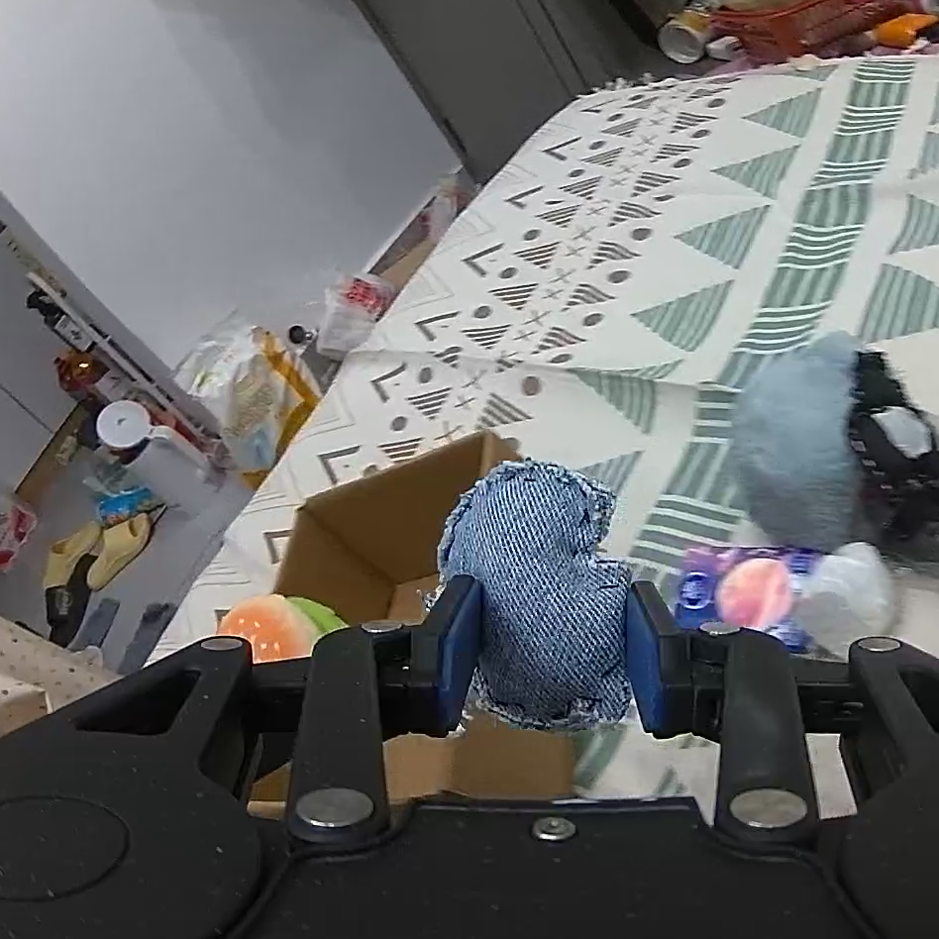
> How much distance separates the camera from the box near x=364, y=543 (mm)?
457 mm.
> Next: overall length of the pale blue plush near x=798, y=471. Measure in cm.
9.0 cm.
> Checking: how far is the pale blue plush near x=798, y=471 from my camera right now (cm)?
30.4 cm.
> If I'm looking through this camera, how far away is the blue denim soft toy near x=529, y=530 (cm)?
14.3 cm.
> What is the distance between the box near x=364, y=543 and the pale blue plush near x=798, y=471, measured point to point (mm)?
278 mm.
